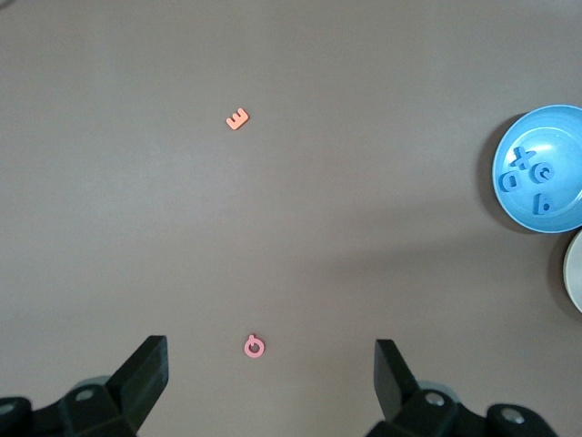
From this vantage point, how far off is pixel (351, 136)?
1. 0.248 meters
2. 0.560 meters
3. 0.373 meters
2
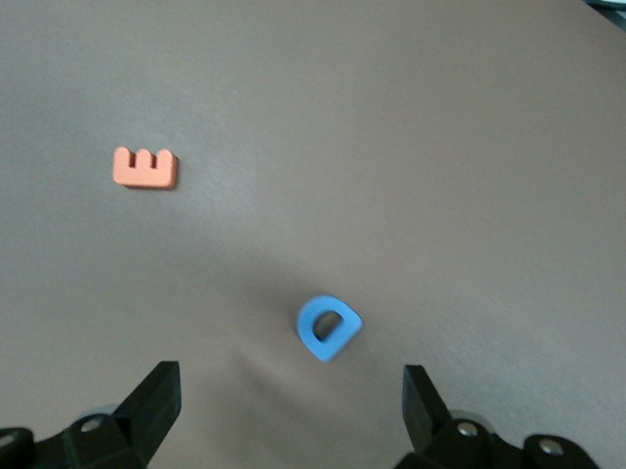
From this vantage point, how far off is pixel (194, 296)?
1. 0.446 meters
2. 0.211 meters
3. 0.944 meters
2
